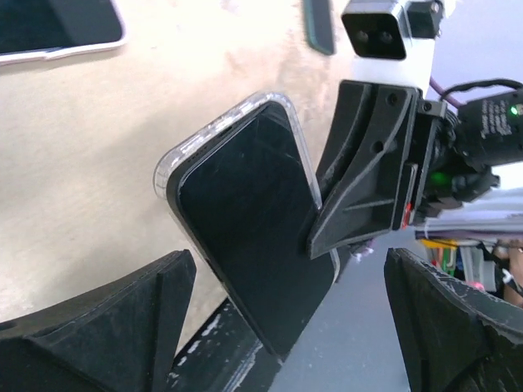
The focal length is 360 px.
**The gripper tips — how far from the phone located at column 236, row 184?
1. 5.6 centimeters 2. 3.9 centimeters**
2

